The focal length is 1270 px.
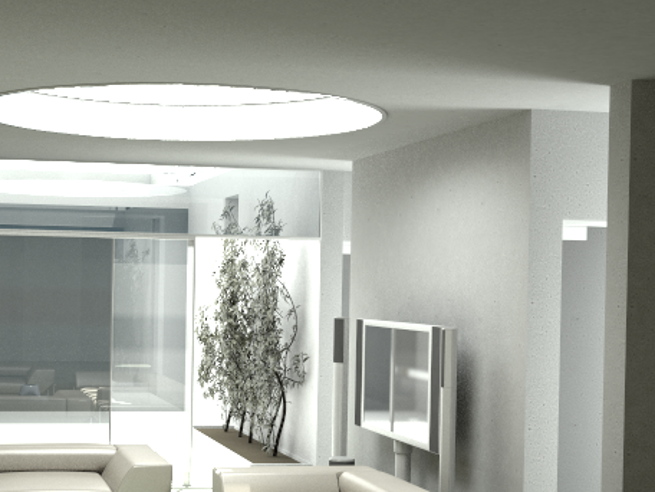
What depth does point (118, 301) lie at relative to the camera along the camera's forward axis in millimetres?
10473

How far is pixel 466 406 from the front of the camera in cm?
798

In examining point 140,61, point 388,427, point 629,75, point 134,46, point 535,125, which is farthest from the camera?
point 388,427

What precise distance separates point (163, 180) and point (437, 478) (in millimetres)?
3715

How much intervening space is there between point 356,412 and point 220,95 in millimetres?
2486

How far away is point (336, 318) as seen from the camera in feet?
31.7

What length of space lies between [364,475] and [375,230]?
259 cm

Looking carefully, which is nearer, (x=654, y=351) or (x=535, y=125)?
(x=654, y=351)

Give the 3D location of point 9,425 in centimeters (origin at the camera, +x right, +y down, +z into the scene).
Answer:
(-260, 146, 1018)

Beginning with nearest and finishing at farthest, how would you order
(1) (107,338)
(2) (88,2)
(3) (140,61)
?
(2) (88,2), (3) (140,61), (1) (107,338)

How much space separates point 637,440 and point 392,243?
133 inches

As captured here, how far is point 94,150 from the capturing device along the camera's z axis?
378 inches

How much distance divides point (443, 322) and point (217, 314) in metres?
4.67

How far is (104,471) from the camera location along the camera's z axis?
8.41 m

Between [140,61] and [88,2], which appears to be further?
[140,61]

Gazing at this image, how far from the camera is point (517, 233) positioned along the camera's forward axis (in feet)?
24.2

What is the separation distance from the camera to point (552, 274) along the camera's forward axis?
7.28m

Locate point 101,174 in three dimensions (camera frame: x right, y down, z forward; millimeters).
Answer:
(-1880, -595, 10505)

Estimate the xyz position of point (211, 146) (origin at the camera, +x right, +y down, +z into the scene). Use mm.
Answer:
(-841, -725, 9254)

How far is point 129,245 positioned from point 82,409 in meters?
1.42

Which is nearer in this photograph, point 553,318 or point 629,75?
point 629,75

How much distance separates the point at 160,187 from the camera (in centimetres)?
1065

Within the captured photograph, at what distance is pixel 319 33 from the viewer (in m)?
5.14
